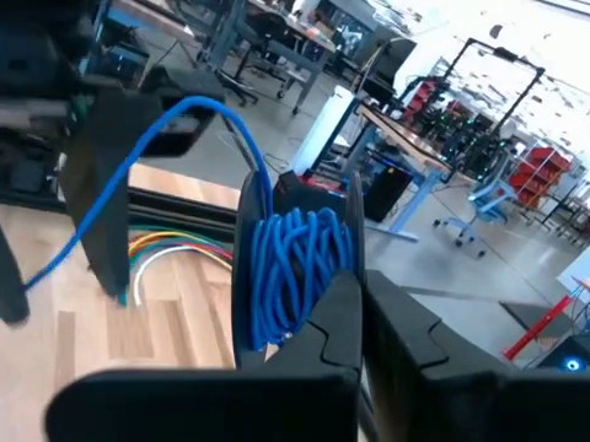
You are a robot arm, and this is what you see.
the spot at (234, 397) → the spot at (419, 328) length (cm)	4
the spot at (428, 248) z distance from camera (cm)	366
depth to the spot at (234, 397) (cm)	3
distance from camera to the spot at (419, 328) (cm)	7
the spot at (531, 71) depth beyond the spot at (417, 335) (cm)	320
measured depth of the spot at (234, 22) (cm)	437
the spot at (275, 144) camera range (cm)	386
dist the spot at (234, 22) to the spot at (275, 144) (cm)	161
